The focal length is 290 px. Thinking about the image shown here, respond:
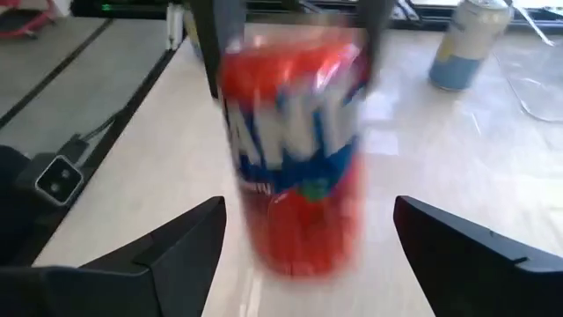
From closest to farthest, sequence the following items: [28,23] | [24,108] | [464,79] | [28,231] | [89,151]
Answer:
[28,231] < [89,151] < [464,79] < [24,108] < [28,23]

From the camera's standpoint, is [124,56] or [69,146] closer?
[69,146]

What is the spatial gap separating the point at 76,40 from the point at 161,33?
2.363 m

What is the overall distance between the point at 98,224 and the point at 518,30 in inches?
29.65

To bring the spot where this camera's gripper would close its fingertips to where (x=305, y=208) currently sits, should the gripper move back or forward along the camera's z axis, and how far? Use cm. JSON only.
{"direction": "forward", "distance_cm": 1.9}

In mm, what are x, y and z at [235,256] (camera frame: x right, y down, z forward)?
(-52, 99, 287)

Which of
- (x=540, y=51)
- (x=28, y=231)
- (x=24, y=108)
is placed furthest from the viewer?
(x=24, y=108)

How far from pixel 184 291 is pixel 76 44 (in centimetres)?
287.6

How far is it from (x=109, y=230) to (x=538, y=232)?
45.6 centimetres

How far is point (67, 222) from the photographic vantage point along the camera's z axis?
314 millimetres

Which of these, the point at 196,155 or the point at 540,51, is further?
the point at 540,51

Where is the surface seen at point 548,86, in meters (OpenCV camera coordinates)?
(0.404, -0.111, 0.437)

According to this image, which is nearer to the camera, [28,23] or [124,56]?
[124,56]

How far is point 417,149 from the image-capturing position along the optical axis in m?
0.368

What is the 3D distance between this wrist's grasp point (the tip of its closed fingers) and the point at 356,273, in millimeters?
197

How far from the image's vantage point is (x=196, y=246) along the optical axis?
0.260ft

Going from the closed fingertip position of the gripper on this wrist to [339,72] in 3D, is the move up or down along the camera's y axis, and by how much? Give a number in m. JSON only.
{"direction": "up", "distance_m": 0.051}

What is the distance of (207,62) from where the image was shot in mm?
148

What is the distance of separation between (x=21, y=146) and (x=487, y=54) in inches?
83.21

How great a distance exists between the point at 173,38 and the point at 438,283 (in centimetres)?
58.4

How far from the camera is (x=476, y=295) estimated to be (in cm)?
6.7

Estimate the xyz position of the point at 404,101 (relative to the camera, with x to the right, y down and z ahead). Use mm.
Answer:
(175, -85, 426)

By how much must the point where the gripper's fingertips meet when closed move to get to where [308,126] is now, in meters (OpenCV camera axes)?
(-0.002, -0.031, 0.001)

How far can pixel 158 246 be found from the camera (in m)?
0.067

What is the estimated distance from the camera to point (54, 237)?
0.995 feet

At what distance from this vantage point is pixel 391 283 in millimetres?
268

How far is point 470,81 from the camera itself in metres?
0.420
